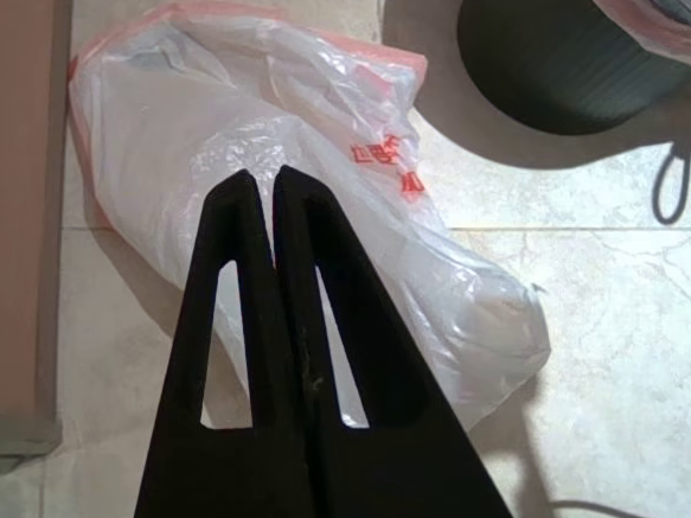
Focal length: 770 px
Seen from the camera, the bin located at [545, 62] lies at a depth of 0.673 metres.
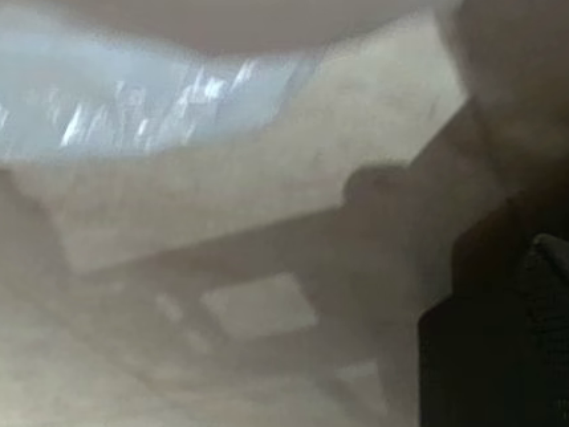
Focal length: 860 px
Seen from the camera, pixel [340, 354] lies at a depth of 0.586 metres.
